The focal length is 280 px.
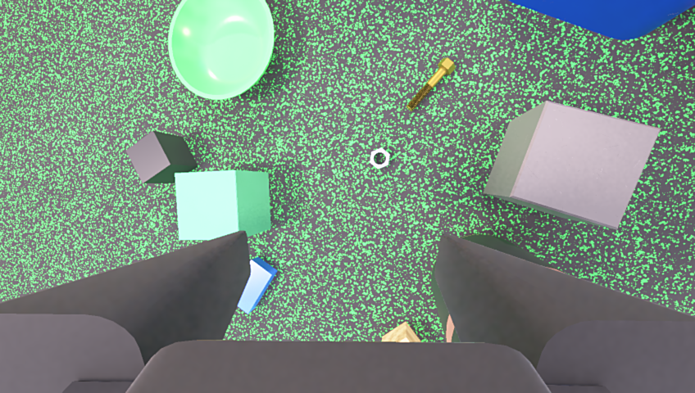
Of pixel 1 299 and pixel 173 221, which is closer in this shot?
pixel 173 221

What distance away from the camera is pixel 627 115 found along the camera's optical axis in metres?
0.172

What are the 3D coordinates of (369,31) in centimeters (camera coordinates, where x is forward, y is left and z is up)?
(20.0, -1.6, 11.8)

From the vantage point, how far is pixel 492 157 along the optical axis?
0.617 ft

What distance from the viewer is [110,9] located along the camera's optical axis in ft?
0.791

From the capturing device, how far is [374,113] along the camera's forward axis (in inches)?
7.94

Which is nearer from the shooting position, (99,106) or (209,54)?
(209,54)

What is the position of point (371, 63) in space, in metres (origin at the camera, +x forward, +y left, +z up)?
(0.200, -0.017, 0.096)

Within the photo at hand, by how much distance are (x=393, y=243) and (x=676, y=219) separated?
6.73 inches

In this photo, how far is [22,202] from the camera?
272mm

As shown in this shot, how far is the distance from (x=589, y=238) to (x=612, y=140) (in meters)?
0.078

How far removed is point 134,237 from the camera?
9.76 inches

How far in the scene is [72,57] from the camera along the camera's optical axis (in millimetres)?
251

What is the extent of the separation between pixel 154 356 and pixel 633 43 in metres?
0.265

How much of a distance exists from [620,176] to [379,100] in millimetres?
140

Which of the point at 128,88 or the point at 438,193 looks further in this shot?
the point at 128,88

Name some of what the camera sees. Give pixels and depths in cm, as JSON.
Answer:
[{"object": "bowl", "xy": [220, 45], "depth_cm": 21.8}, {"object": "block", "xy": [222, 203], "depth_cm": 17.9}, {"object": "bolt", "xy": [442, 70], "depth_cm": 18.4}, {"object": "cube", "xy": [571, 163], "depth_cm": 13.5}, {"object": "nut", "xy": [375, 153], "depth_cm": 19.6}]

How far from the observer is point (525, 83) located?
0.182 m
